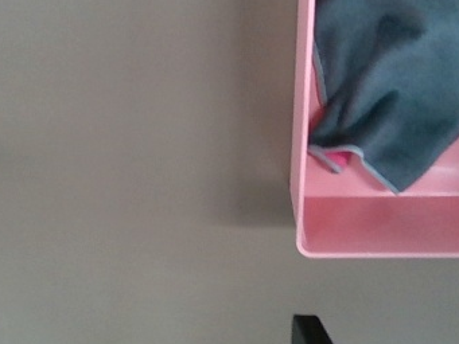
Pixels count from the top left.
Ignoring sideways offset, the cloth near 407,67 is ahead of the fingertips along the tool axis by 31.4 cm.
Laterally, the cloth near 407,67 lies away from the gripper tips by 22.0 cm to the right.
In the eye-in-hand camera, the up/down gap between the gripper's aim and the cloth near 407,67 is 8.6 cm up.
